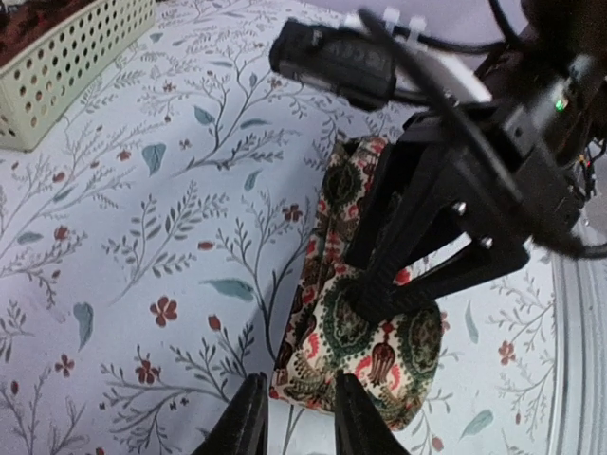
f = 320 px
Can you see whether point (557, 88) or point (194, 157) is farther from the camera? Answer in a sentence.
Of point (557, 88) and point (194, 157), the one farther from the camera is point (194, 157).
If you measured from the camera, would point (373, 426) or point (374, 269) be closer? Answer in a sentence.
In the depth comparison of point (373, 426) and point (374, 269), the closer one is point (373, 426).
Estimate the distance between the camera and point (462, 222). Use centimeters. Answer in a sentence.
The image puts point (462, 222) at a depth of 12.0 cm.
